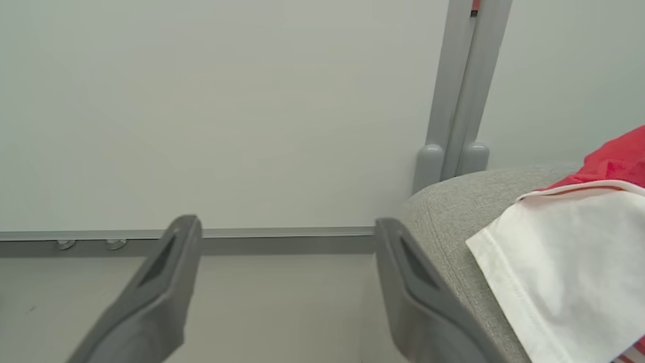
Can you tell how far the white panel at (592,265) is from the camera in centimetres?
Around 24.4cm.

Can you tell how far point (477,177) is from the camera in centimetres?
Around 43.2cm.

Can you tell how far point (272,328) is from the camera in centimetres?
Around 68.8cm.

